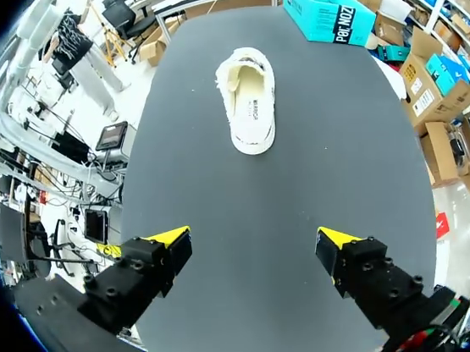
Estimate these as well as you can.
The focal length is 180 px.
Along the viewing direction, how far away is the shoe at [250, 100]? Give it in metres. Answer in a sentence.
The shoe at [250, 100] sits 0.336 metres from the camera.

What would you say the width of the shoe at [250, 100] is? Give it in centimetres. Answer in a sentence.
From the image, the width of the shoe at [250, 100] is estimated at 8.5 centimetres.

